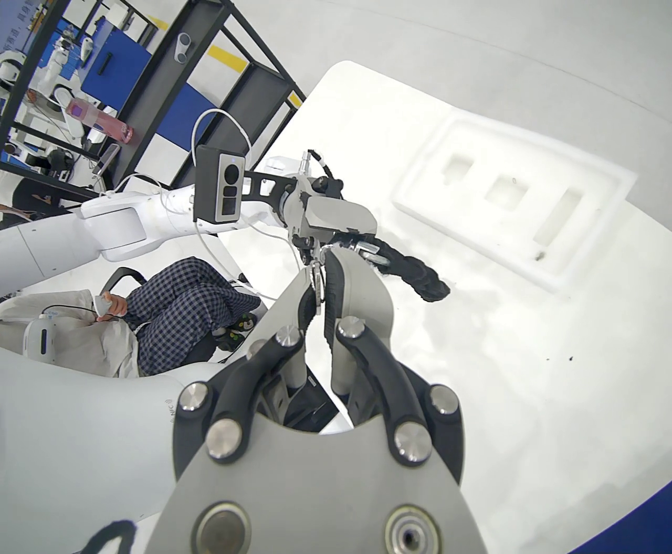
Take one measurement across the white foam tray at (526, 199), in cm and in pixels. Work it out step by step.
Real size ≈ 21.3 cm
Opposite edges: (479, 251), (542, 135)
Size in pixels = √((542 - 479)² + (251 - 135)²) = 132 px
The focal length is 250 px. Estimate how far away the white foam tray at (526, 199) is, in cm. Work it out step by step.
Distance = focal length · real size / size in pixels = 250 · 21.3 / 132 = 40.3 cm
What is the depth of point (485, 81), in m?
1.000
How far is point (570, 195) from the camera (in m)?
0.351
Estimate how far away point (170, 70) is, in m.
0.838
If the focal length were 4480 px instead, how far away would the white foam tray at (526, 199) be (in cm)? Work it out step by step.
Distance = focal length · real size / size in pixels = 4480 · 21.3 / 132 = 722.9 cm
